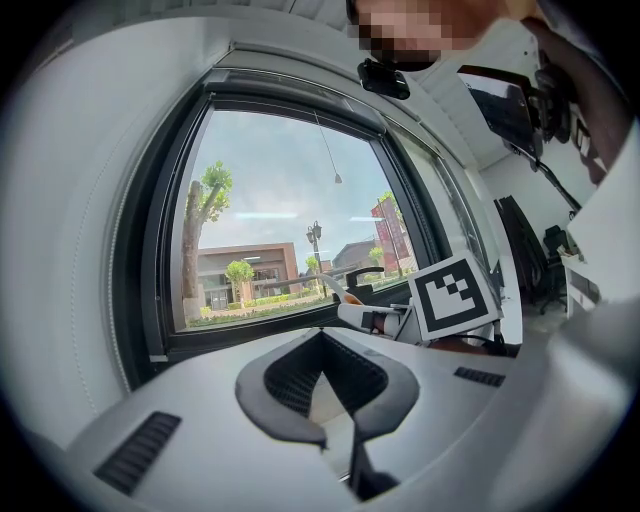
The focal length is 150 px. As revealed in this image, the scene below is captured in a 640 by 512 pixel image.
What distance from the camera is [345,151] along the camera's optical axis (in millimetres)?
595

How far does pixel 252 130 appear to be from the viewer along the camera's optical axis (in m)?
0.425

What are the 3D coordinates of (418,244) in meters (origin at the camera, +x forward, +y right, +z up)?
(0.571, 0.404, 0.043)

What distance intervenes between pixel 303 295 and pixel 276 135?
0.564 metres

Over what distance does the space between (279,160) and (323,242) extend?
311 millimetres

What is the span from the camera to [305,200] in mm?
448

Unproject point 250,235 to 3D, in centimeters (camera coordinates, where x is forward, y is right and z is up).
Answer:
(35.5, -17.9, 4.8)

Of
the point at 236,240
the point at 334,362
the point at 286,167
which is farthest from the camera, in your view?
the point at 286,167

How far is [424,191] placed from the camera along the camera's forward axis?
0.569 m

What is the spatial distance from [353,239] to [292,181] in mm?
270

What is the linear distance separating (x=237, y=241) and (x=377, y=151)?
2.585 ft

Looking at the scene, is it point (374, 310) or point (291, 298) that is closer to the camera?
point (374, 310)

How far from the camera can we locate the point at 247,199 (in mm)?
371

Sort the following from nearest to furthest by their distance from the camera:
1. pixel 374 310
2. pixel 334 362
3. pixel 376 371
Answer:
pixel 376 371
pixel 334 362
pixel 374 310

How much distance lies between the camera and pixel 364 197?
56.4 centimetres

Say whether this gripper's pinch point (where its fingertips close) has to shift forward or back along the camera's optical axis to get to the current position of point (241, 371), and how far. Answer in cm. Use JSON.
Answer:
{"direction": "back", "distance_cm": 5.8}

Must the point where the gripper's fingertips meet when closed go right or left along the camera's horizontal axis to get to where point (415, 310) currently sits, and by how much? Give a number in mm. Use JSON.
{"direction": "right", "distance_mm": 77}

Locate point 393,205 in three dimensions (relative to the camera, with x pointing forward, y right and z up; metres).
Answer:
(0.637, 0.326, 0.226)

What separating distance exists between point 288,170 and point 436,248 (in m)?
0.626

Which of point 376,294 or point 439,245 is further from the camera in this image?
point 439,245

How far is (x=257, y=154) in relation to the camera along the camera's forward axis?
41.4 centimetres

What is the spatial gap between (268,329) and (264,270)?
0.146 meters

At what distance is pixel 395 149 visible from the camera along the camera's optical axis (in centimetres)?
62.7

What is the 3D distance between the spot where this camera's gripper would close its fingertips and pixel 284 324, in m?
0.191

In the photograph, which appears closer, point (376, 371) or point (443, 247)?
point (376, 371)

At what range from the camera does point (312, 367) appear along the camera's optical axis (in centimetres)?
8.7

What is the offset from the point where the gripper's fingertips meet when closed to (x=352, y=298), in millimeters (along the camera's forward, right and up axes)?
(128, 41, -18)
